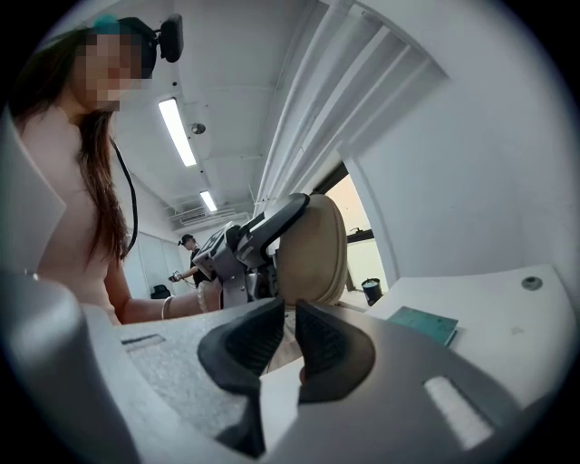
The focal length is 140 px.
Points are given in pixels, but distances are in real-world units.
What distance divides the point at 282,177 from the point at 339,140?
997mm

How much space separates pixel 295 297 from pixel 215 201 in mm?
5345

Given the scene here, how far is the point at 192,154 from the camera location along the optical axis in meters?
1.798

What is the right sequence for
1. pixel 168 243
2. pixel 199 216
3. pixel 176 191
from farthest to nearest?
pixel 199 216
pixel 168 243
pixel 176 191

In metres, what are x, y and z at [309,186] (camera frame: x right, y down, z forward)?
(0.284, -0.698, 2.032)

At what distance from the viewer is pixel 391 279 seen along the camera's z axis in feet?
3.345

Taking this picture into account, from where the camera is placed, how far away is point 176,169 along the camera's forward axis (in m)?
2.422

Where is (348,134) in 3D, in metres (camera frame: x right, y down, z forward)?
(0.533, -0.901, 1.058)

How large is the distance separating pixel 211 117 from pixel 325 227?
2813mm

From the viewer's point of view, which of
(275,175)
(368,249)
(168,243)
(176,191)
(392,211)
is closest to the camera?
(392,211)

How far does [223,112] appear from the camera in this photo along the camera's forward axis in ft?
5.597

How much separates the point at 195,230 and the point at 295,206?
19.240 ft

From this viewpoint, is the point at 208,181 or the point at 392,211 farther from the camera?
the point at 208,181

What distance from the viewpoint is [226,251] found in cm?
16.8

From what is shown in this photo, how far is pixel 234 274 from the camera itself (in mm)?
170

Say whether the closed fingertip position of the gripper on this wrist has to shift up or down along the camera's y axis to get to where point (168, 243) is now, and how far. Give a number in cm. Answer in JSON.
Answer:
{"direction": "down", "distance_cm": 33.3}

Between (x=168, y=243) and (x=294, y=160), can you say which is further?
(x=168, y=243)

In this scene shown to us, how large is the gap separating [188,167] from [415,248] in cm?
408.6

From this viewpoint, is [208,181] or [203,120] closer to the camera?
[203,120]

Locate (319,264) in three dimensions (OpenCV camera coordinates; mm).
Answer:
(29, 34, 137)

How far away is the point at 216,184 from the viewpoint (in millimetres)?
3632

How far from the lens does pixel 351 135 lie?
103.8 centimetres

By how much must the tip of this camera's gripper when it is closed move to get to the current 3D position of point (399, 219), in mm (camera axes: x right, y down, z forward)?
(847, -145, 792)

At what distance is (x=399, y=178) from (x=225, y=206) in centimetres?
538.1

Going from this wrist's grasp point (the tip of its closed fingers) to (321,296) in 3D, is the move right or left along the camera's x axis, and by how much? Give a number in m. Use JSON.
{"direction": "right", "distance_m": 0.038}

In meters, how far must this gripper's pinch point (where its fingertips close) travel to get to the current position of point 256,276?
0.059

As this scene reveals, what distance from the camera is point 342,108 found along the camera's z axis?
0.939 metres
